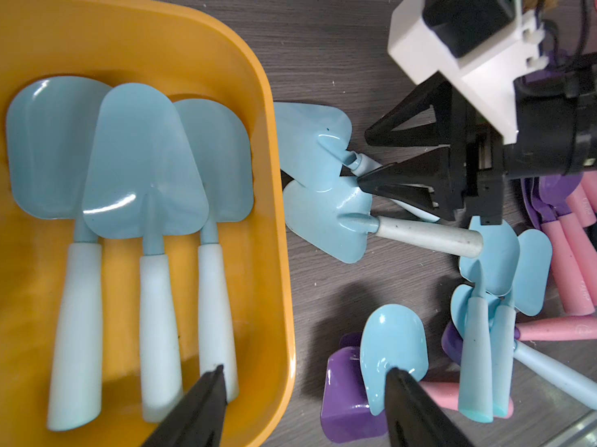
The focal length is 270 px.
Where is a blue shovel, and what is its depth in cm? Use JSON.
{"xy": [145, 198], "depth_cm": 16.8}
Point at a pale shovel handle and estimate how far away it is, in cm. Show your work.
Position in the image: (459, 242)
Edges: (378, 227), (482, 245)
Size in the image = √((482 - 378)² + (245 - 227)²) = 106 px
True size ≈ 9.8 cm
Distance from the camera = focal length · true size / size in the image = 270 · 9.8 / 106 = 25.0 cm
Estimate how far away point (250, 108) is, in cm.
18.3
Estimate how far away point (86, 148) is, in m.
0.166
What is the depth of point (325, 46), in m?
0.251
